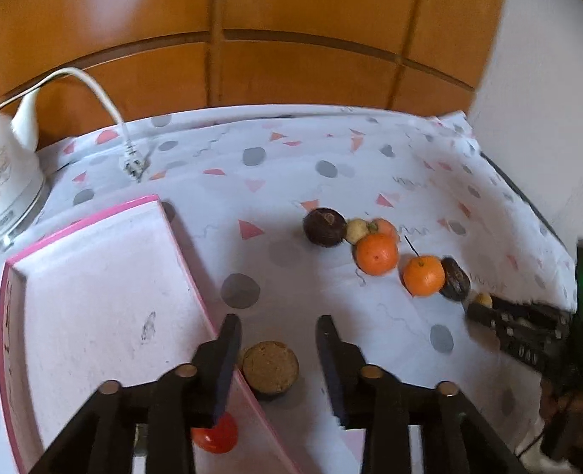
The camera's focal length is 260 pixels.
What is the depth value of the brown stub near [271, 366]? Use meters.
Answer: roughly 0.138 m
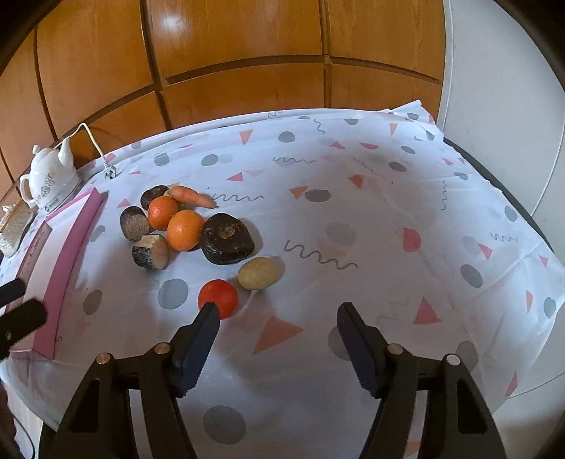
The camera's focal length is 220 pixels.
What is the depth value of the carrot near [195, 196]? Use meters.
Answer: roughly 0.237 m
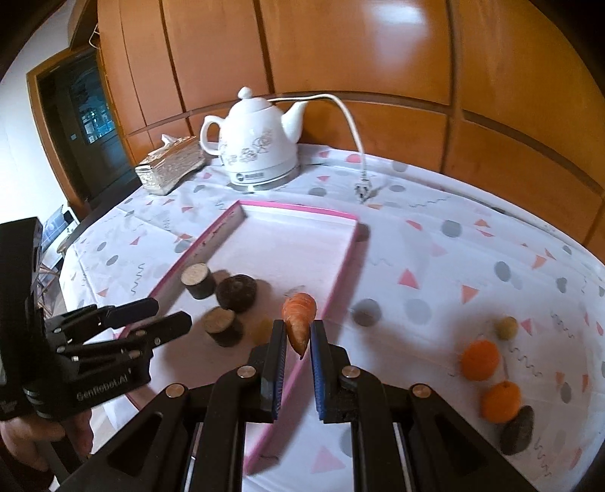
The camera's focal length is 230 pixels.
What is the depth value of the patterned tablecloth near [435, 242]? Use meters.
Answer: roughly 0.274 m
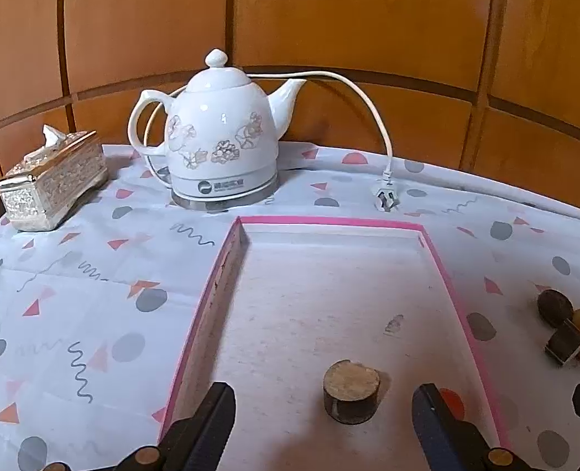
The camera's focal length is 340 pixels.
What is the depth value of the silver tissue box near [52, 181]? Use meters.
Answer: roughly 0.407 m
